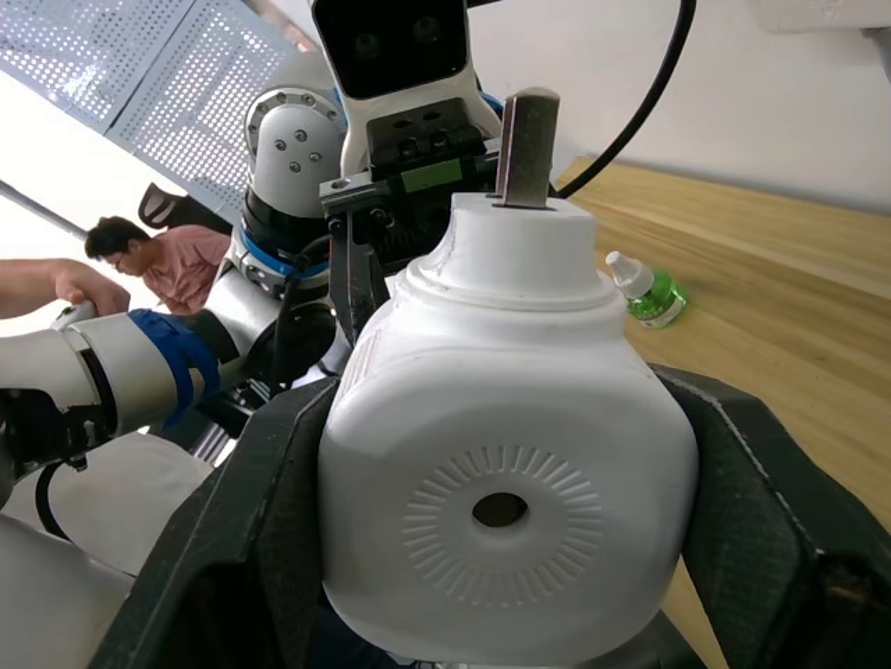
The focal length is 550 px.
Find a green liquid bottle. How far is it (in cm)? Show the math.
Position in the image: (657, 300)
Edge pixels: (609, 253), (674, 318)
Span in pixels = √((674 − 609)² + (318 − 253)²) = 92 px
True span ≈ 7.5 cm
Distance = focal length × true span / span in pixels = 550 × 7.5 / 92 = 44.8 cm
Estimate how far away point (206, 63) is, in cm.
115.4
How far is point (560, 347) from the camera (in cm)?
7.4
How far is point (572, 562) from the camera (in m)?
0.081
